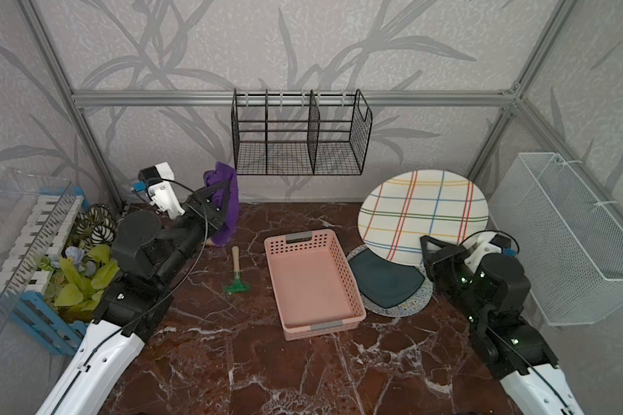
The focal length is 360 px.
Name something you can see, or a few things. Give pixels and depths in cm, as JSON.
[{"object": "pink plastic basket", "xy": [314, 279], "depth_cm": 102.2}]
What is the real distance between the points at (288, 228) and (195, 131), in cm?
41.4
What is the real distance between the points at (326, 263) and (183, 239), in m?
0.615
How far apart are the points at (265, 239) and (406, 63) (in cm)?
59.4
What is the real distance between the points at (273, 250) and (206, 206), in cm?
53.6
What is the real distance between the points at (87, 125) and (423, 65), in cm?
93.1
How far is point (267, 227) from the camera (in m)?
1.168
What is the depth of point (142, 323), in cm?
47.3
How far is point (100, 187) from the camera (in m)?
1.151
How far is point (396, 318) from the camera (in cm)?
95.6
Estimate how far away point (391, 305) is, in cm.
95.7
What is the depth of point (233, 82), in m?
0.950
